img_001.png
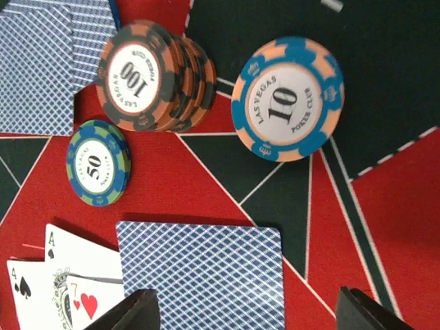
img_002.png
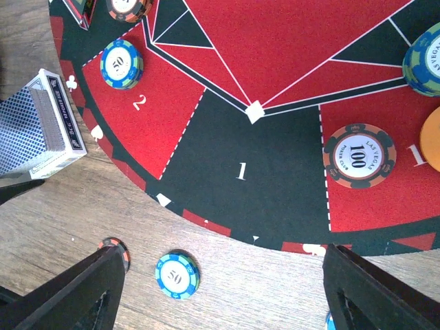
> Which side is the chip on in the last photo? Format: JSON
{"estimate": "right"}
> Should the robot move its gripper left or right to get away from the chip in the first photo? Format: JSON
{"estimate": "left"}
